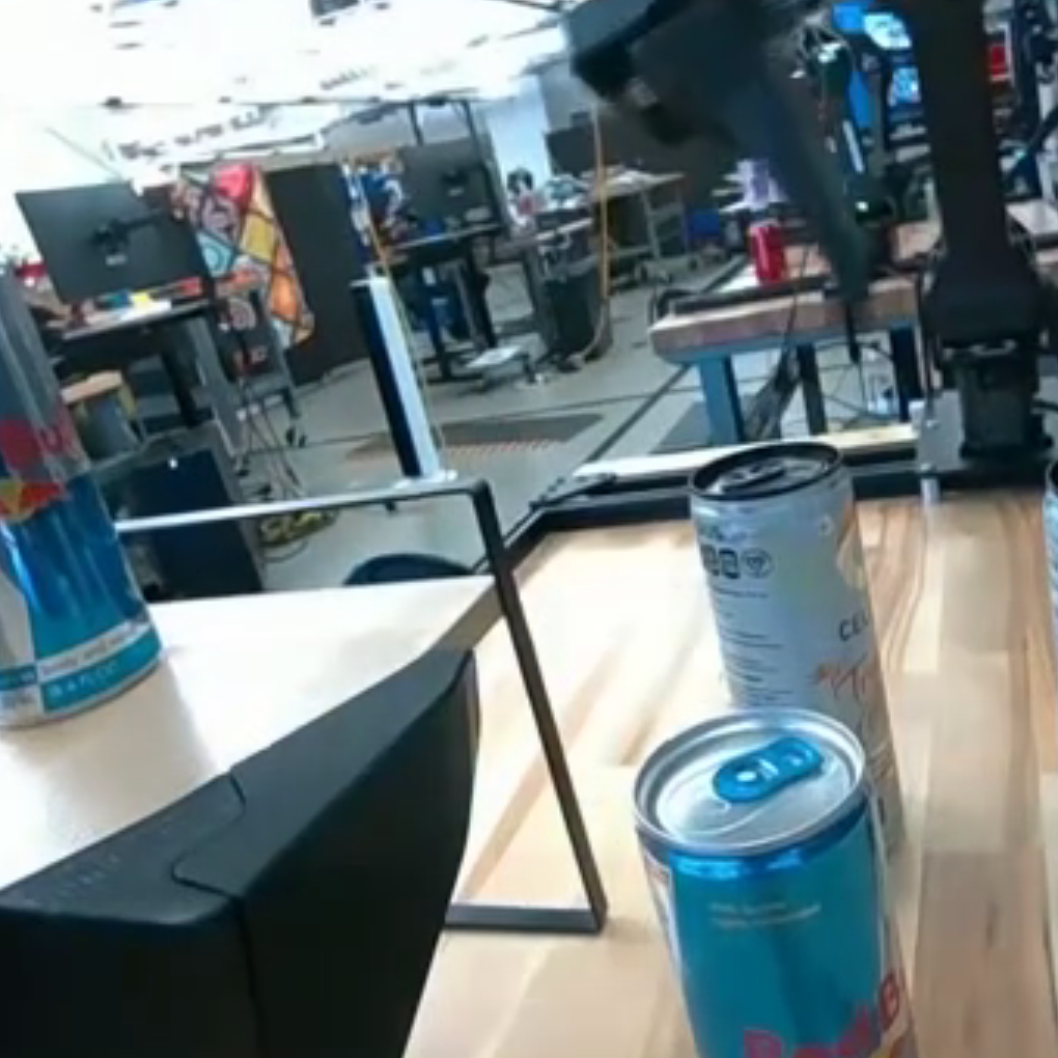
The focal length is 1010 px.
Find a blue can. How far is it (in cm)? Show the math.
Pixel: (760, 885)
Edges: (660, 914), (885, 881)
Size in the image = √((885 − 660)² + (914 − 881)²) = 227 px
Actual size ≈ 4.9 cm
Depth = focal length × actual size / size in the image = 1010 × 4.9 / 227 = 21.8 cm
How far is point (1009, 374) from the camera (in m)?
0.709
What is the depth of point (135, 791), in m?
0.248
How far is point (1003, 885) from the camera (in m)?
0.361
